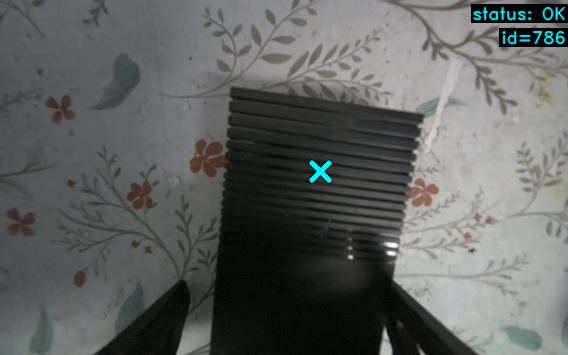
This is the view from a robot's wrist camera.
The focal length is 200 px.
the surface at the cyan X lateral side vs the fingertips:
right
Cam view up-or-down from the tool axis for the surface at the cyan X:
up
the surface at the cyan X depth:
2.8 inches
